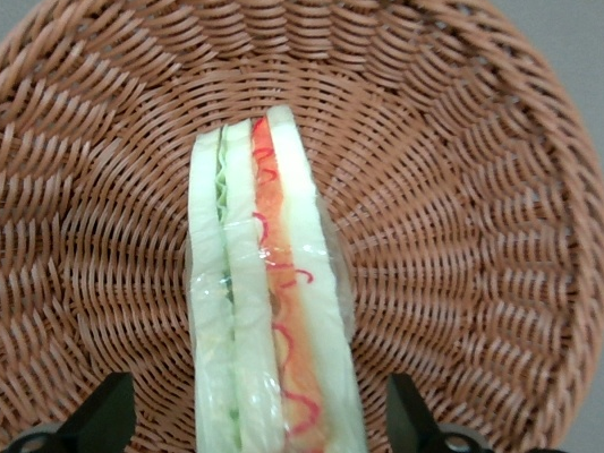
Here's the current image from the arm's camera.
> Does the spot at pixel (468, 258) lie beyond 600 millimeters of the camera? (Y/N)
N
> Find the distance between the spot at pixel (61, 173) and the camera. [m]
0.214 meters
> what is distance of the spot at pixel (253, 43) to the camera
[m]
0.209 meters
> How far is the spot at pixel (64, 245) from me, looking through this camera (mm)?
224 millimeters
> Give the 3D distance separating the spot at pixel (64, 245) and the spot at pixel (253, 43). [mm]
139 millimeters
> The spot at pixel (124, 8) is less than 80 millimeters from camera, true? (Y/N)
N
